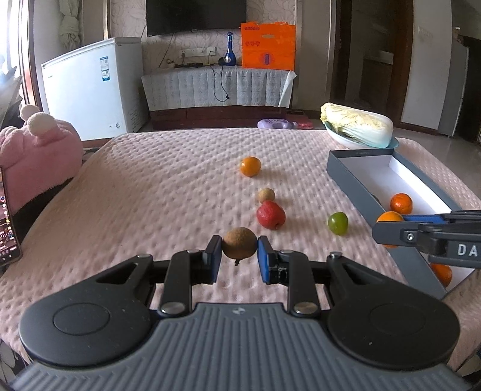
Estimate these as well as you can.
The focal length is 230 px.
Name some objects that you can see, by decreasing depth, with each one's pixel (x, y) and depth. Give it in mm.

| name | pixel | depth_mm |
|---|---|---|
| blue bottle | [230, 59] | 1707 |
| orange gift bag | [272, 46] | 1422 |
| white chest freezer | [96, 88] | 1345 |
| light blue plate | [350, 143] | 444 |
| orange fruit | [250, 166] | 367 |
| orange fruit | [402, 203] | 266 |
| red apple | [270, 215] | 266 |
| green lime | [338, 223] | 260 |
| gray box | [417, 271] | 179 |
| orange fruit | [389, 216] | 163 |

